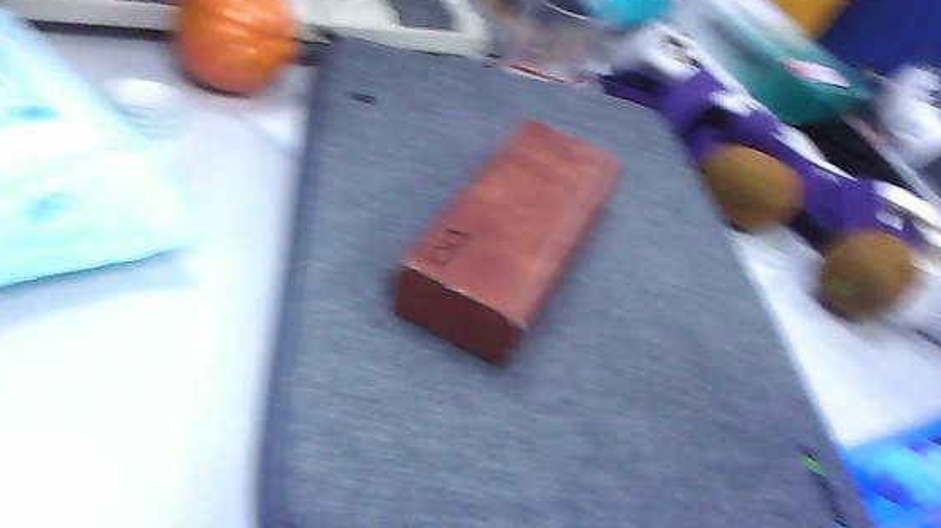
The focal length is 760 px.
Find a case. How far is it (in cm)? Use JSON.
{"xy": [511, 235], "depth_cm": 37.8}
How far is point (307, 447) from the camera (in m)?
0.285
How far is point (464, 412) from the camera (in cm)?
32.8
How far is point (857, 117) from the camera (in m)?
0.657
